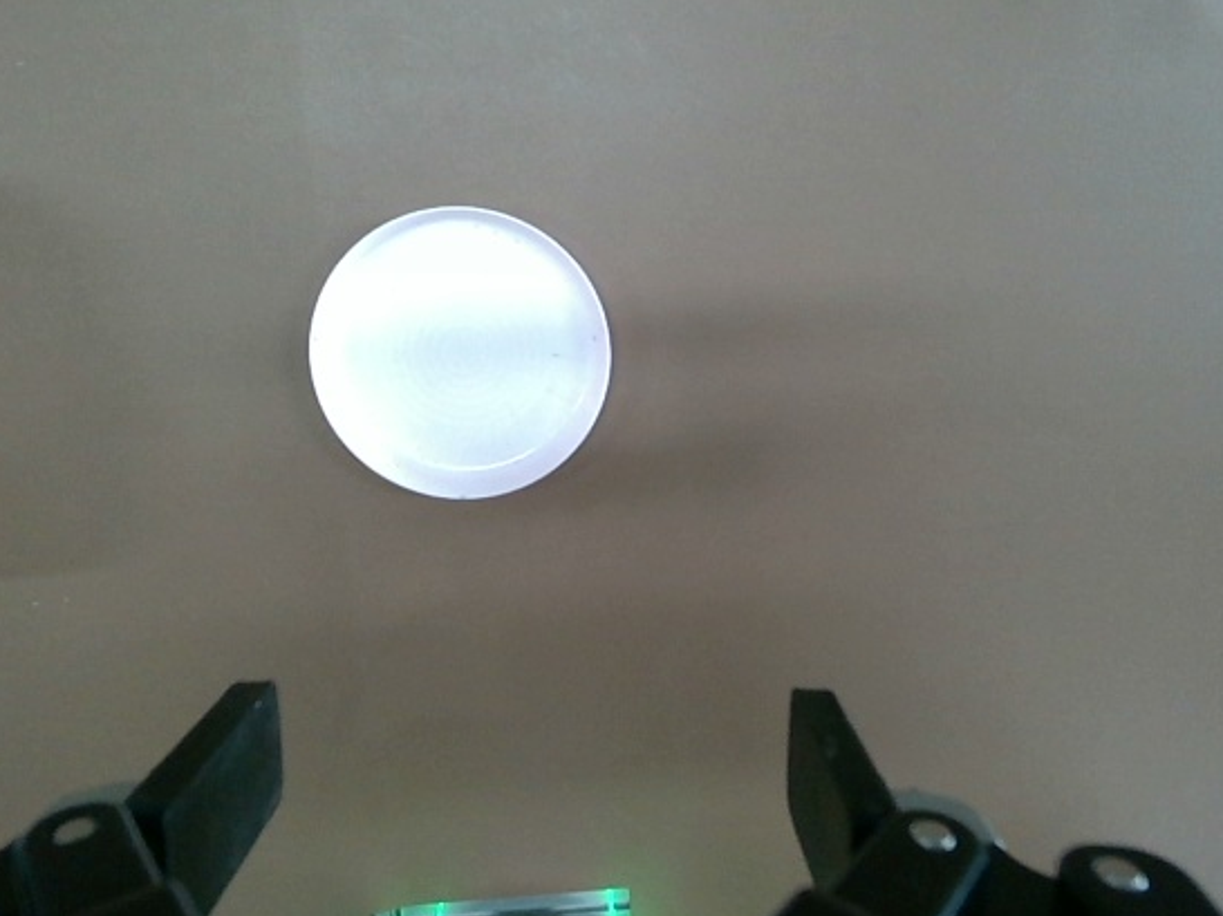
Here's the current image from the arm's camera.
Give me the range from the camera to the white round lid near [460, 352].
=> The white round lid near [460, 352] sits about 55.0 cm away.
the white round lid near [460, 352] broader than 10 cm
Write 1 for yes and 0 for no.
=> 1
